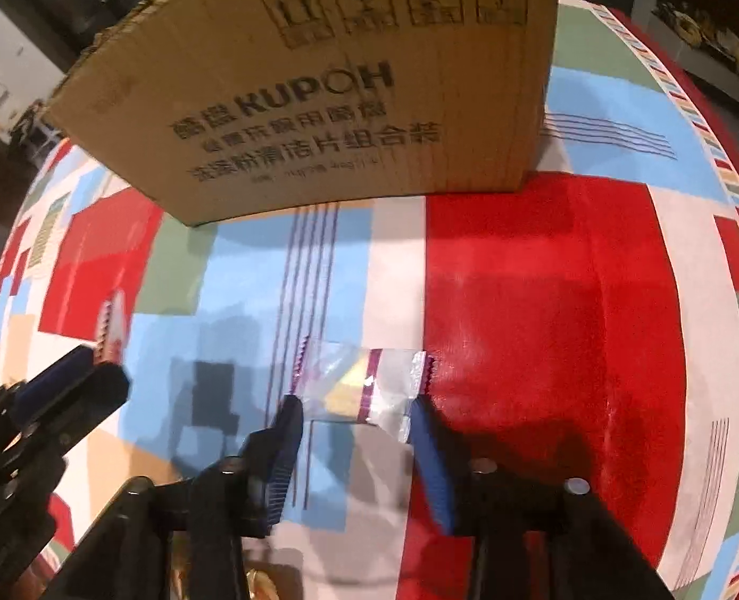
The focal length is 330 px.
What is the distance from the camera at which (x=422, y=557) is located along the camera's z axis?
0.120 meters

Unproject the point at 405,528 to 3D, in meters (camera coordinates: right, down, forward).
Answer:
(0.018, 0.108, 0.128)

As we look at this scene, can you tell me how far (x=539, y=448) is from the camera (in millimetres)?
127

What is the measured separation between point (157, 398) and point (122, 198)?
235 millimetres

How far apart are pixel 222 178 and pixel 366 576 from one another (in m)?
0.226

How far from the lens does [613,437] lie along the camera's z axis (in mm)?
118

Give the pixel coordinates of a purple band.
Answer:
[370,374]

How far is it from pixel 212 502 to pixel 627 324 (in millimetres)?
190

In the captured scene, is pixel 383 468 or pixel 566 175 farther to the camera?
pixel 566 175

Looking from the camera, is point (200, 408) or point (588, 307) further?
point (200, 408)

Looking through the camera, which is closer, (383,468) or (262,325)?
(383,468)

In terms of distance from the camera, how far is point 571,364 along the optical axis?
0.443 feet

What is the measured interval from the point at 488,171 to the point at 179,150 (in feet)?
0.518

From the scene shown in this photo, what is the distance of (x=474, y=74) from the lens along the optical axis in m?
0.095

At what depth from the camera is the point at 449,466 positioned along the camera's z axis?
0.076 m

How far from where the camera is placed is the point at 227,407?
0.546ft

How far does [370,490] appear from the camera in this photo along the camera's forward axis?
13.7 centimetres

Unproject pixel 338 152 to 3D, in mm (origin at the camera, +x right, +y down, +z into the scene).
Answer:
(-14, -71, 146)
